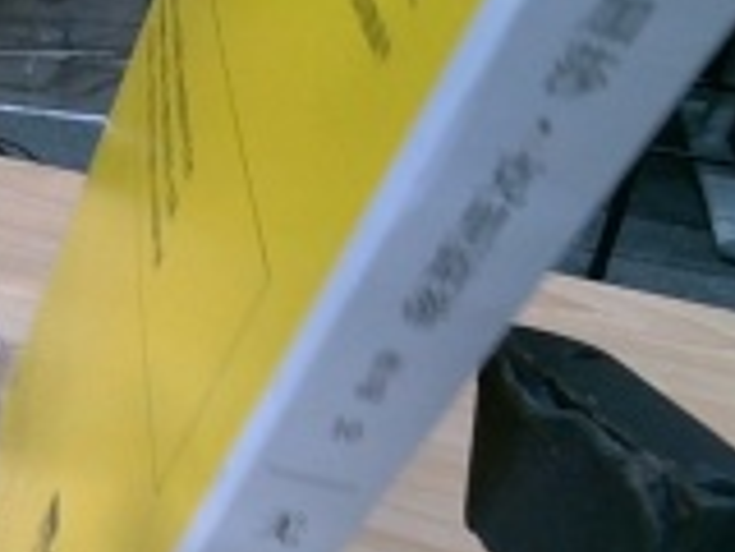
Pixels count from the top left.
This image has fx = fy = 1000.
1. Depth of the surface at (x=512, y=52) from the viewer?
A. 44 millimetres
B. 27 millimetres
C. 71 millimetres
C. 71 millimetres
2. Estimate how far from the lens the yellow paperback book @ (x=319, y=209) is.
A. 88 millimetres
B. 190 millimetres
A. 88 millimetres
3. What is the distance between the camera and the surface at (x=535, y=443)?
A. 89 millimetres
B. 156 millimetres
A. 89 millimetres
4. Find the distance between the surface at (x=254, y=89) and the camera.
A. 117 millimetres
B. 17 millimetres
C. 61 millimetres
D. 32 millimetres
A. 117 millimetres
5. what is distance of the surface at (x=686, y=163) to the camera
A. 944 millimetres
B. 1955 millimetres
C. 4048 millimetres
B. 1955 millimetres
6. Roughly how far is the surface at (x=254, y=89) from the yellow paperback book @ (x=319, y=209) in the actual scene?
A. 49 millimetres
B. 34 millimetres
B. 34 millimetres
